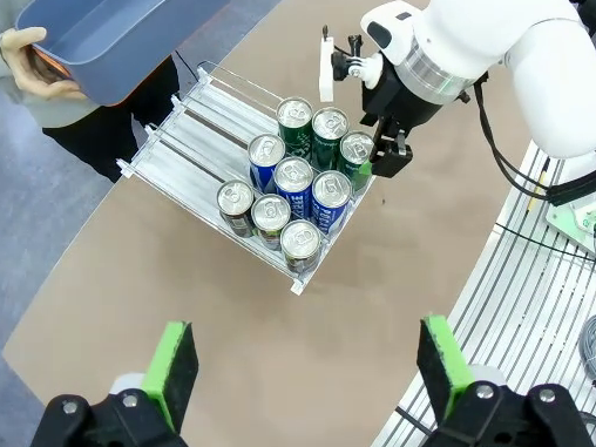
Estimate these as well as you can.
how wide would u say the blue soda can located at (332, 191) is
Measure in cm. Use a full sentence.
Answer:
The width across the blue soda can located at (332, 191) works out to 4.4 cm.
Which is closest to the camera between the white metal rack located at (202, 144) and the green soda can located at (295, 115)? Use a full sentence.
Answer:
Of the white metal rack located at (202, 144) and the green soda can located at (295, 115), the lower depth value goes to the green soda can.
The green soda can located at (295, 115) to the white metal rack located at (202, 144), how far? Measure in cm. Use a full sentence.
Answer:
The distance of the green soda can located at (295, 115) from the white metal rack located at (202, 144) is about 21.7 cm.
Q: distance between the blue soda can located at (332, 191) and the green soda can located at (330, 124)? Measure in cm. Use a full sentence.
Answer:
Going straight from the blue soda can located at (332, 191) to the green soda can located at (330, 124) covers 10.0 cm.
